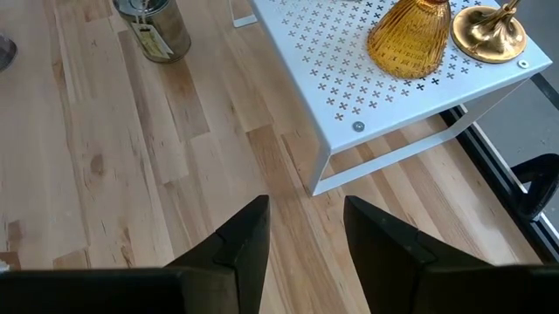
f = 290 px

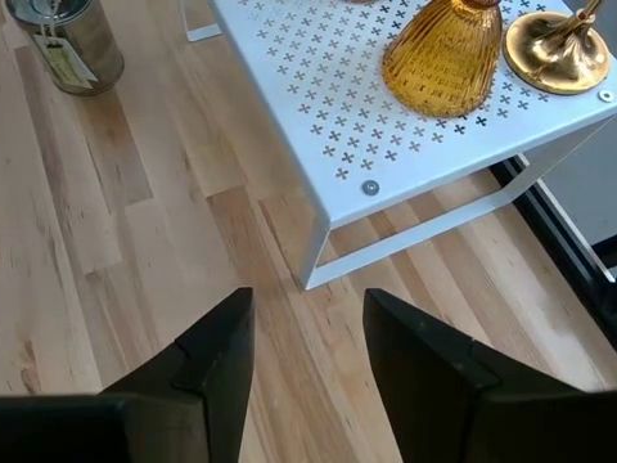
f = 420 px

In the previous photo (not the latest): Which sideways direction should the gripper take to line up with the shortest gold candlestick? right
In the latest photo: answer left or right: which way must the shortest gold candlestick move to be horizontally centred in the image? left
